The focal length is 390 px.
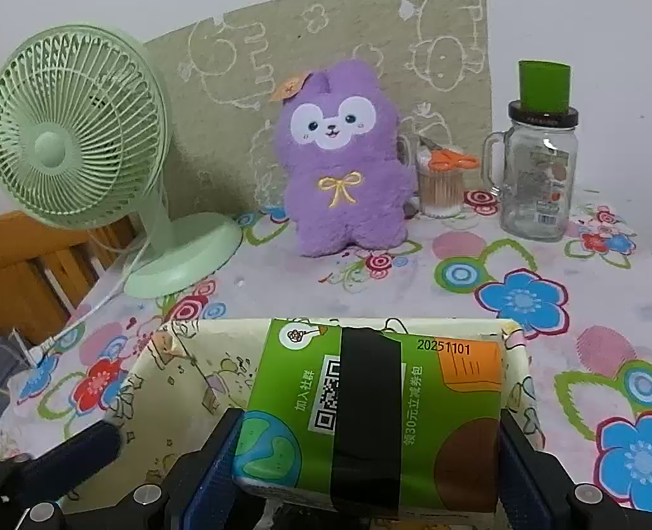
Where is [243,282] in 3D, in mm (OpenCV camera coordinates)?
(-90, 18, 418)

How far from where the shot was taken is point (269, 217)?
0.537m

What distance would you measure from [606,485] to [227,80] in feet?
1.862

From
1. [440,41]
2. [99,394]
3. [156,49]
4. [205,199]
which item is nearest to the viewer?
[99,394]

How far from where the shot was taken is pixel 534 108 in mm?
315

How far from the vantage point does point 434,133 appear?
0.471m

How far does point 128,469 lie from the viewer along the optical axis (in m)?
0.162

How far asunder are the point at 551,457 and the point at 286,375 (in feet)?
0.250

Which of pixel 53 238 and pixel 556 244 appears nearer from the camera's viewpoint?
pixel 556 244

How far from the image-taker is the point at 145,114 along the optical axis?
30.7cm

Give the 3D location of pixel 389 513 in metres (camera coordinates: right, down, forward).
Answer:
(0.015, 0.064, 0.086)

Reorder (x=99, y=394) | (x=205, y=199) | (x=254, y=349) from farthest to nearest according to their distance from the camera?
(x=205, y=199)
(x=99, y=394)
(x=254, y=349)

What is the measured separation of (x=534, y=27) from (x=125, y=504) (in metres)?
0.543

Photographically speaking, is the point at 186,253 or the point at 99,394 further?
the point at 186,253

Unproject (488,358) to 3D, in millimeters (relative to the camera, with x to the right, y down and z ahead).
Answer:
(47, 27, 105)

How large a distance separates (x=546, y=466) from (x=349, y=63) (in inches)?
17.75

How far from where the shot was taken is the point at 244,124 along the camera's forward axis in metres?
0.500

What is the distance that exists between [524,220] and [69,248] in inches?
28.52

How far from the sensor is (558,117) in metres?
0.302

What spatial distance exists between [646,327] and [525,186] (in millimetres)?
182

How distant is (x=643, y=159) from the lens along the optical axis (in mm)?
416

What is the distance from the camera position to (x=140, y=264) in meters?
0.462

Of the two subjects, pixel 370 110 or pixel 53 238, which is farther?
pixel 53 238
